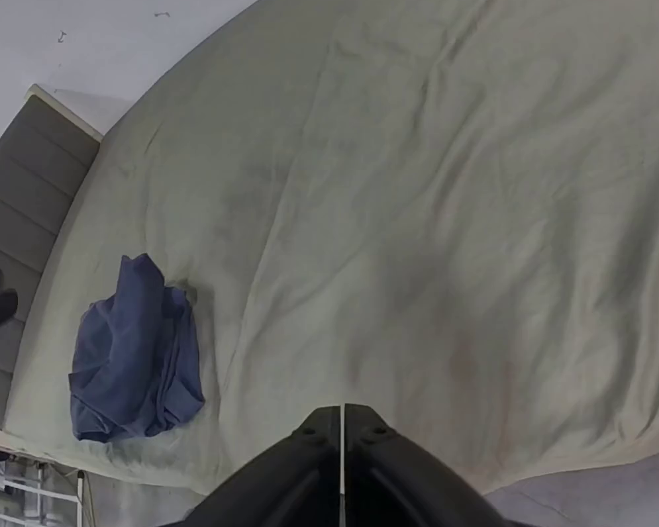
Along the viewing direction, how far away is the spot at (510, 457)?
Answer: 17.5 cm
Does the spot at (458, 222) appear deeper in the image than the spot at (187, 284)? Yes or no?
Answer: no
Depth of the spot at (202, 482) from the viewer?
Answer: 28.2 cm
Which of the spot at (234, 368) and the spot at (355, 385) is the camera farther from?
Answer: the spot at (234, 368)
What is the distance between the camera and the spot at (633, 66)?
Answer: 22.0 cm
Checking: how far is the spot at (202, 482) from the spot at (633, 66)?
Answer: 51.6 cm
